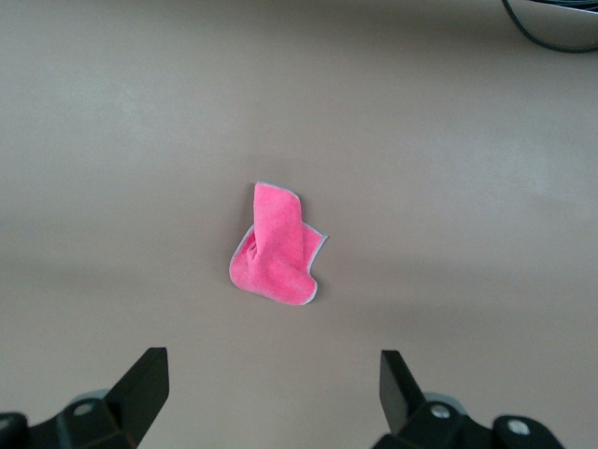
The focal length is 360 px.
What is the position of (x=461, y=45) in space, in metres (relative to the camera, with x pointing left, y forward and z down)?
(-0.248, 0.556, -0.280)

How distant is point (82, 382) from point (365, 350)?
1.607ft

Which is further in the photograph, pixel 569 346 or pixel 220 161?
pixel 569 346

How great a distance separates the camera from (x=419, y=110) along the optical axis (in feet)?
1.866

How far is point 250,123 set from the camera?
0.564m

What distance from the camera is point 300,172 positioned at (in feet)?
1.898

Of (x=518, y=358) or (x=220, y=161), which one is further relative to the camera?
(x=518, y=358)

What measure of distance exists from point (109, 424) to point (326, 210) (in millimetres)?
504

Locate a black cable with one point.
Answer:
[558, 49]

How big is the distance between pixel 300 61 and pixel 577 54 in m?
0.437

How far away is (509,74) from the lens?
1.854 feet

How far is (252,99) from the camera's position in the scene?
1.833 ft

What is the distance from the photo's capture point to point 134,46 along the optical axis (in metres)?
0.541

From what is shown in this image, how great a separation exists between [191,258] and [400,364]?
0.508m

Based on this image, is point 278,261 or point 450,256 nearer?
point 278,261

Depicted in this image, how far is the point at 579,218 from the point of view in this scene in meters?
0.602

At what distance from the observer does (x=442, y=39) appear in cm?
55.4

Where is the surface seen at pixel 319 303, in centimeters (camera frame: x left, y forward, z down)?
(-3.0, 61.1, 13.1)
